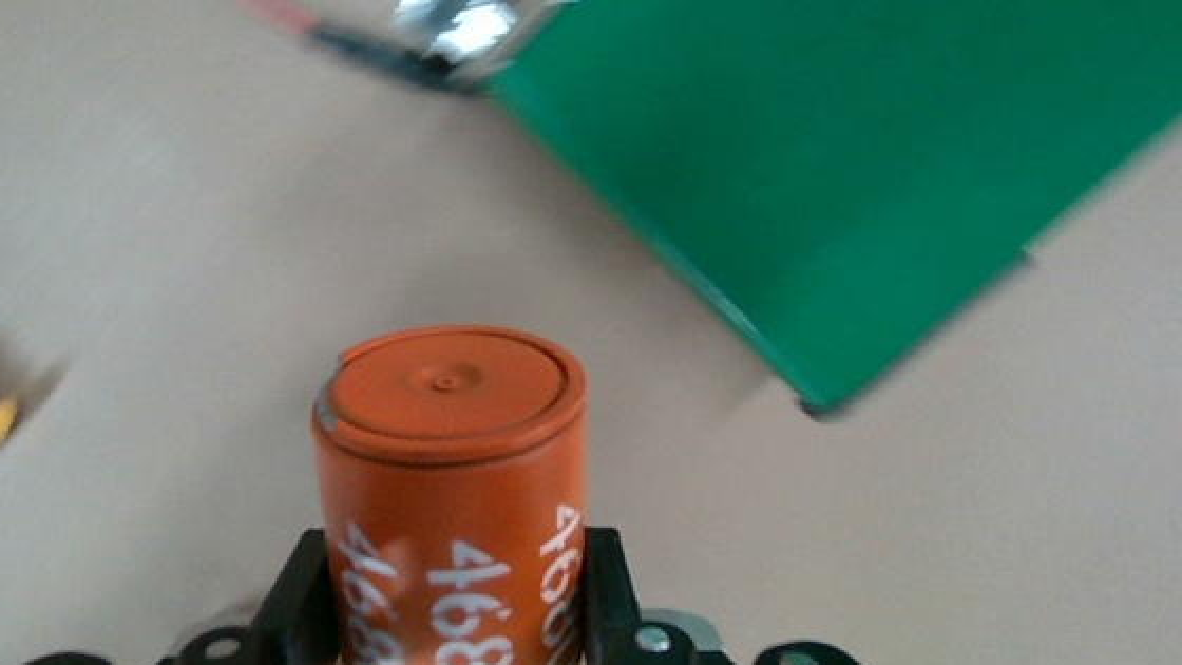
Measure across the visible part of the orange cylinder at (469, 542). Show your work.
Actual size ≈ 4.1 cm
Endpoints: (328, 542), (581, 542)
Size in pixels = 581 − 328 = 253 px
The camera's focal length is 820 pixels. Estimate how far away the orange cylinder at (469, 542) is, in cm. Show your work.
Distance from the camera = focal length × actual size ÷ size in pixels = 820 × 4.1 ÷ 253 = 13.3 cm
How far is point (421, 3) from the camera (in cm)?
21.3
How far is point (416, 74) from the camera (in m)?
0.280
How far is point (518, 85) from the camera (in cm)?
22.0
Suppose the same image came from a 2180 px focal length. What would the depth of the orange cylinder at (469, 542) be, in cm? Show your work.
Distance from the camera = focal length × actual size ÷ size in pixels = 2180 × 4.1 ÷ 253 = 35.3 cm
